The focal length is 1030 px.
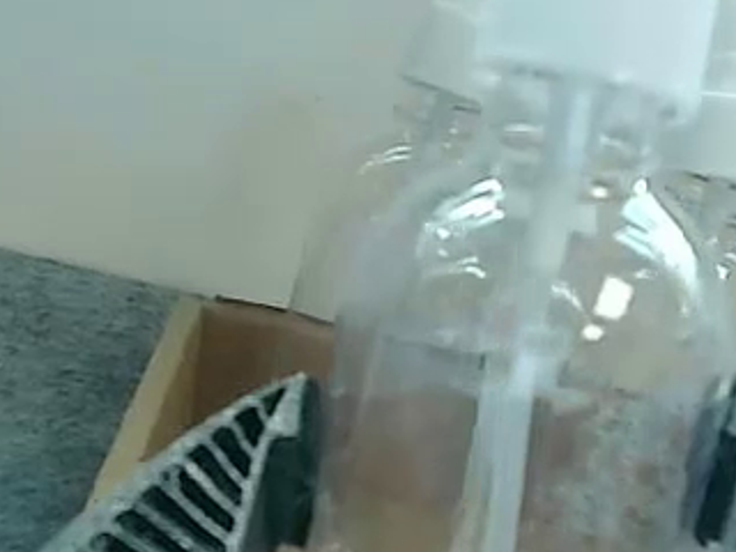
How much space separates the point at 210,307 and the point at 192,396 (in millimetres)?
22

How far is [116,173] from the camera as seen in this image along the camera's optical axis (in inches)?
13.71

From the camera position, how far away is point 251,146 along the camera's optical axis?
13.56 inches

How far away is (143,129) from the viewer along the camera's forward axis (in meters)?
0.343

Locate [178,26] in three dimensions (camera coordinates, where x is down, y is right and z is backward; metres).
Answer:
(-0.080, -0.061, -0.331)

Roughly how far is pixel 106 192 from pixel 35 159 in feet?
0.082

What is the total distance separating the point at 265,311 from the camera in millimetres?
260

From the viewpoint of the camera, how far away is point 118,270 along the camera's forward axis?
36.0 centimetres

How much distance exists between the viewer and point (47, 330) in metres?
0.311

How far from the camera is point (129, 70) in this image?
0.336 m

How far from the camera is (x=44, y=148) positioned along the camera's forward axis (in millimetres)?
346

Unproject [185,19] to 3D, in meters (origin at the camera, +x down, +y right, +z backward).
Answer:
(-0.082, -0.059, -0.330)

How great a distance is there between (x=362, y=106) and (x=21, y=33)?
0.363 feet

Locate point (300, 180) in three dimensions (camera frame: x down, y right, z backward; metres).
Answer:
(-0.032, -0.023, -0.348)

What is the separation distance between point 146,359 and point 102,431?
0.142ft

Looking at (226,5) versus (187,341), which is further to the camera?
(226,5)

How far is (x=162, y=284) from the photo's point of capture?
0.361 metres

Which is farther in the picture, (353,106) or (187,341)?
(353,106)

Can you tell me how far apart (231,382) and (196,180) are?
11.1cm
